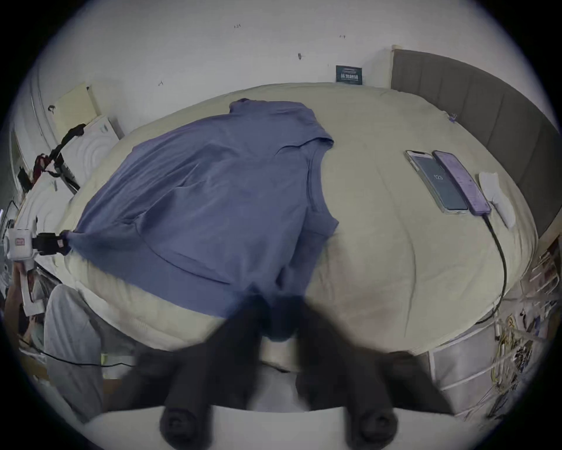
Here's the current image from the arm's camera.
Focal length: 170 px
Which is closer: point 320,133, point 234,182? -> Point 234,182
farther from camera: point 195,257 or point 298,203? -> Point 298,203
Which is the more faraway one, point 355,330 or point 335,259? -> Point 335,259
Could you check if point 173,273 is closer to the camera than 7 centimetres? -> No
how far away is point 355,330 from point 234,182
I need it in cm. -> 21.8 centimetres
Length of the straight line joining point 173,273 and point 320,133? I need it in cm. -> 29.8 centimetres
